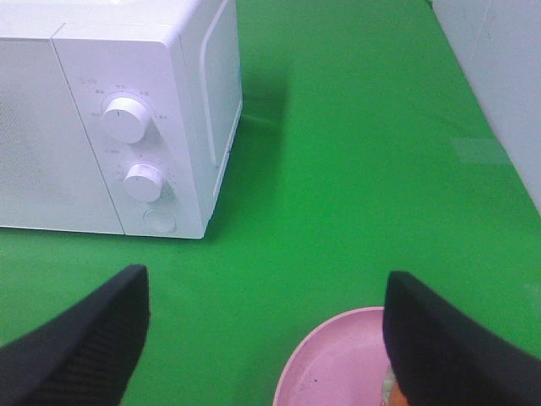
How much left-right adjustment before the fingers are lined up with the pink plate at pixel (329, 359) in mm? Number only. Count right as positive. 56
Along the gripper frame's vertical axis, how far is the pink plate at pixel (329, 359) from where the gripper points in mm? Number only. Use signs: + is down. 205
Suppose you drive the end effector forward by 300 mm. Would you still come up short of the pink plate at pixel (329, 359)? no
